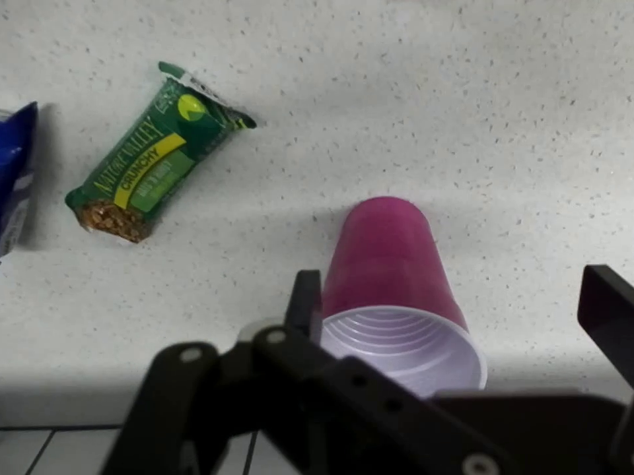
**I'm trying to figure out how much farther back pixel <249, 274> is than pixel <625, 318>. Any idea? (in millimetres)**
223 mm

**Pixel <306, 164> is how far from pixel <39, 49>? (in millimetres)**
154 mm

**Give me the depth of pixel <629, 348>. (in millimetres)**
124 mm

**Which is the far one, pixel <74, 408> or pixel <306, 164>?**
Pixel <74, 408>

